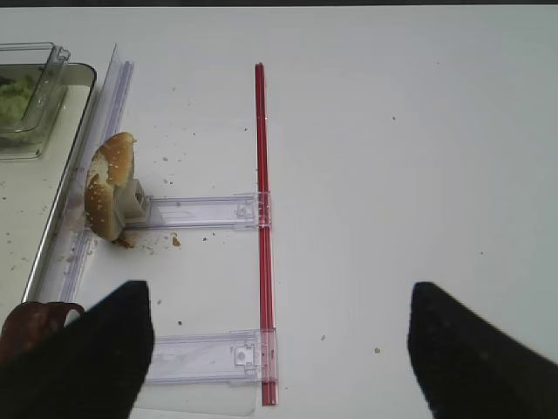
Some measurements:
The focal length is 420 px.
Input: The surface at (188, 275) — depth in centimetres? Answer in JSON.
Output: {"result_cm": 36.7}
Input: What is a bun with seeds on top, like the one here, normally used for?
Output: It is normally used to hold the filling of a burger or sandwich.
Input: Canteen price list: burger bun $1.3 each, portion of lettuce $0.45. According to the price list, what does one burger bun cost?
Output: One burger bun costs $1.3.
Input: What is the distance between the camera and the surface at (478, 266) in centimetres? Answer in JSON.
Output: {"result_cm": 38.0}
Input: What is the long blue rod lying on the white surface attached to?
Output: The rod is red, not blue; it joins clear plastic pieces.
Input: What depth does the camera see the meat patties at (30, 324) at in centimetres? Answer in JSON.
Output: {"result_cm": 27.4}
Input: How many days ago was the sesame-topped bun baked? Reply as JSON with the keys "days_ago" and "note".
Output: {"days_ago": null, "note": "The photo can't show when the bun was baked."}
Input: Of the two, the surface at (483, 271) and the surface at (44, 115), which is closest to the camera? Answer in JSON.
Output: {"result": "surface at (483, 271)"}
